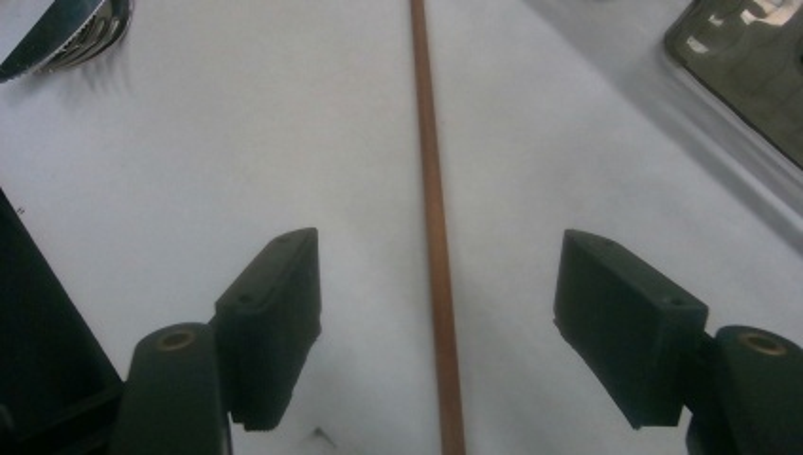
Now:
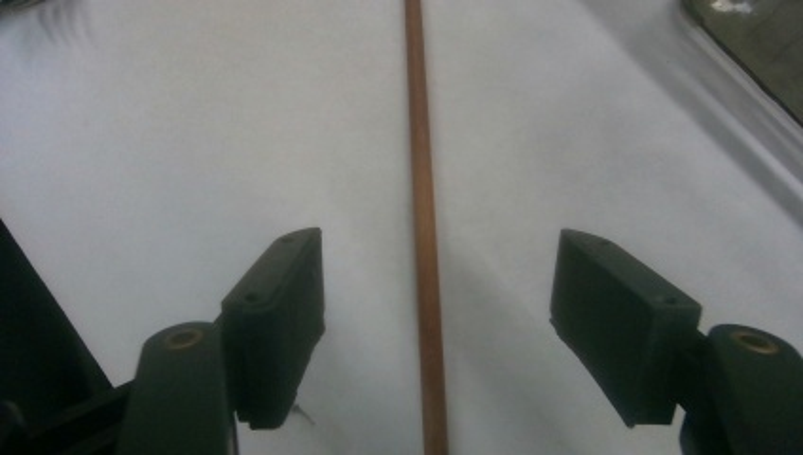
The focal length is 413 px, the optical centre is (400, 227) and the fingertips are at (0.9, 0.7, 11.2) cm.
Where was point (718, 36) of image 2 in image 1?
[700, 76]
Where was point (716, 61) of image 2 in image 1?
[701, 97]
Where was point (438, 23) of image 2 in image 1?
[445, 69]
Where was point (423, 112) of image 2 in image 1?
[433, 148]
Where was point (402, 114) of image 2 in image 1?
[413, 150]
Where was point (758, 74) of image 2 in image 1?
[739, 108]
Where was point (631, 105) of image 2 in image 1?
[625, 138]
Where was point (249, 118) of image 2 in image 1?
[272, 156]
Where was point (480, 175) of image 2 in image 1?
[486, 204]
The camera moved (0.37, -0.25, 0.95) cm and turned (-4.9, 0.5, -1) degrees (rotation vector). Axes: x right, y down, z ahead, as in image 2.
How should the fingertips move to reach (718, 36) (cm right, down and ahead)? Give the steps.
In image 1: (700, 76)
Lens distortion: small
With the camera's turn undone = (700, 76) rotated by (4.9, -0.5, 1) degrees = (708, 41)
Parallax in x = 708 − 718 = -10 px
Pixels from centre = 708 − 400 = 308 px
Depth = (focal length × move right − pixels from centre × move ahead) ÷ parallax = (413 × 0.37 − 308 × 0.95) ÷ (-10) = (152.81 − 292.6) ÷ (-10) = -139.79 ÷ (-10) = 14.0 cm
Right of the camera = (x − centre x) × depth ÷ focal length = (718 − 400) × 14.0 ÷ 413 = 10.8 cm
Down from the camera = (y − centre y) × depth ÷ focal length = (36 − 227) × 14.0 ÷ 413 = -6.5 cm
Offset = (right, down, depth) − fingertips = (10.8, -6.5, 14.0) − (0.9, 0.7, 11.2) = (9.9, -7.2, 2.8) cm
Between the fingers? no
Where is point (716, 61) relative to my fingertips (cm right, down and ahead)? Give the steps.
In image 1: (701, 97)
Lens distortion: small
With the camera's turn undone = (701, 97) rotated by (4.9, -0.5, 1) degrees = (707, 63)
Parallax in x = 707 − 716 = -9 px, too small to triangulate
Estimated depth ≈ 14.9 cm
Right of the camera = (x − centre x) × depth ÷ focal length = (716 − 400) × 14.9 ÷ 413 = 11.4 cm
Down from the camera = (y − centre y) × depth ÷ focal length = (61 − 227) × 14.9 ÷ 413 = -6.0 cm
Offset = (right, down, depth) − fingertips = (11.4, -6.0, 14.9) − (0.9, 0.7, 11.2) = (10.5, -6.7, 3.7) cm
Between the fingers? no
